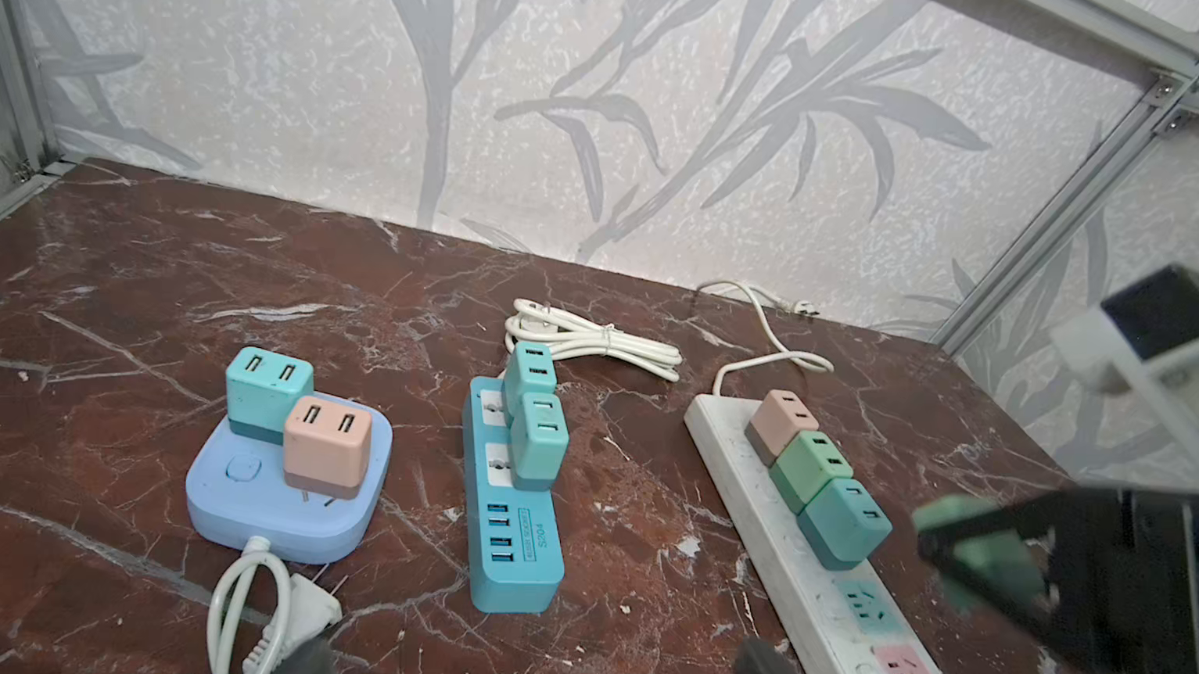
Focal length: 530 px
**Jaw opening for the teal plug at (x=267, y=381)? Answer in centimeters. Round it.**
about 4 cm

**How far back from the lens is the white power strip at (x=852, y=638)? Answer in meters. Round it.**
about 0.33 m

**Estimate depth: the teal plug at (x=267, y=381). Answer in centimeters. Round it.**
about 29 cm

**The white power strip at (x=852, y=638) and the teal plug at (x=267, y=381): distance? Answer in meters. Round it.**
about 0.38 m

